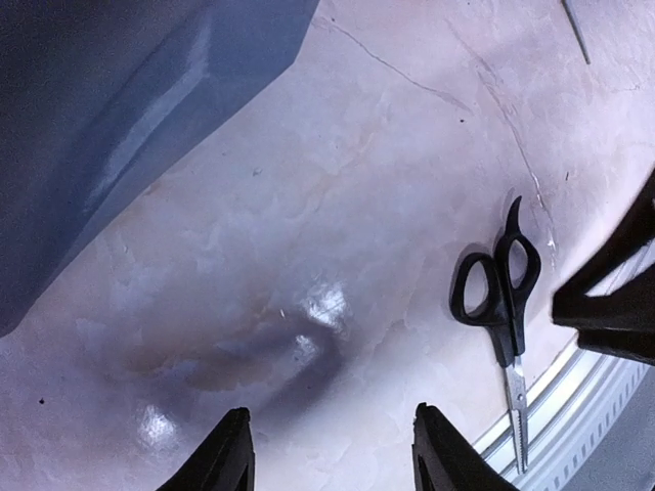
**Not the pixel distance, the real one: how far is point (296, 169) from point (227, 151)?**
About 0.9 inches.

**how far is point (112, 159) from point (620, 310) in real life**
About 6.9 inches.

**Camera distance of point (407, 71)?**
About 5.1 inches.

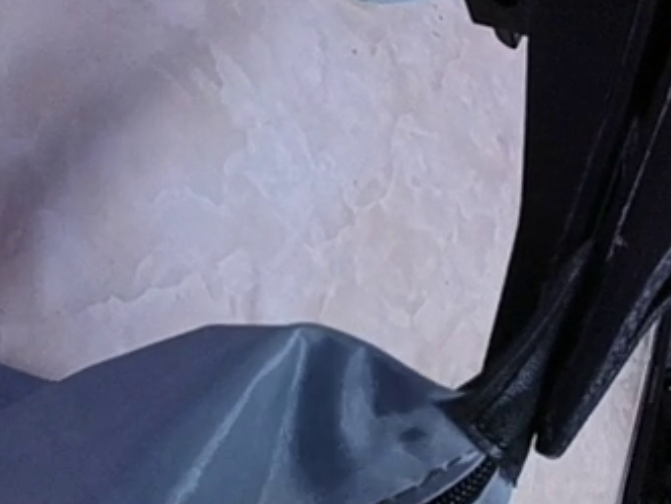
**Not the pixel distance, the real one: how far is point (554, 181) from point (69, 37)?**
About 5.2 inches.

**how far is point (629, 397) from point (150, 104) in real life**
About 13.6 inches.

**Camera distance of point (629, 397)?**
About 16.1 inches.

